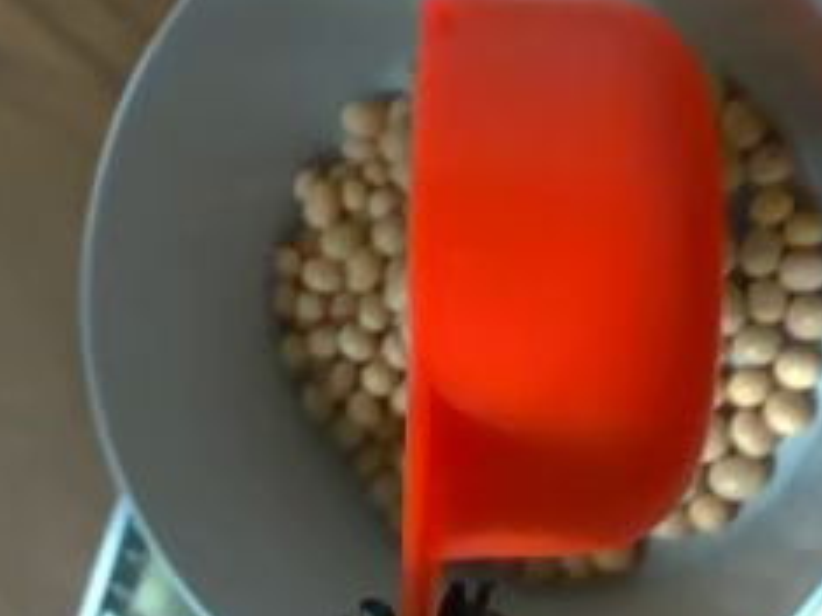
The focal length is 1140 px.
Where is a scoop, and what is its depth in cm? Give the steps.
Location: (561, 124)
Edge pixels: (409, 353), (714, 361)
Size in the image = √((714 - 409)² + (361 - 353)²) = 305 px
Actual size ≈ 2.6 cm
Depth = focal length · actual size / size in the image = 1140 · 2.6 / 305 = 9.7 cm
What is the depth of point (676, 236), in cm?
9.3
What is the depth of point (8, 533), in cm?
30.1
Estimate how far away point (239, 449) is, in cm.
18.6
